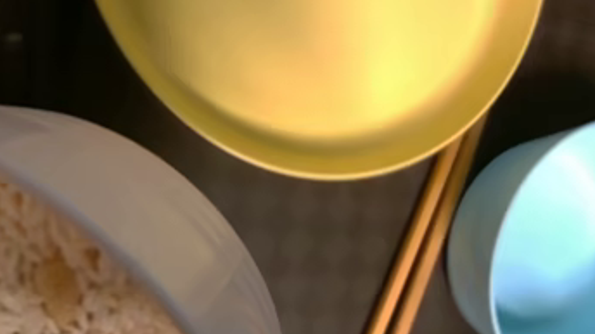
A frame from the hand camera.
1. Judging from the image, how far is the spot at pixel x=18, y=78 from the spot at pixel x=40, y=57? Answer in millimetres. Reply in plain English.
Straight-line distance, the spot at pixel x=18, y=78 to the spot at pixel x=40, y=57: 10 millimetres.
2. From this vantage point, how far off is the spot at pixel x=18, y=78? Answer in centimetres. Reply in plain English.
The spot at pixel x=18, y=78 has a depth from the camera of 19.3 centimetres.
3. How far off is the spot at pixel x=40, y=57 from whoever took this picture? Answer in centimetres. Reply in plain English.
The spot at pixel x=40, y=57 is at a depth of 19.5 centimetres.
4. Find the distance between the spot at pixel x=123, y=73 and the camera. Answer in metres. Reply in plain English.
In this image, the depth of the spot at pixel x=123, y=73 is roughly 0.206 metres.
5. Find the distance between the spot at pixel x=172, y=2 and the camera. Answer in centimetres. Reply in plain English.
The estimated depth of the spot at pixel x=172, y=2 from the camera is 20.7 centimetres.
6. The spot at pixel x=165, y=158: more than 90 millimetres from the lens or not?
Yes
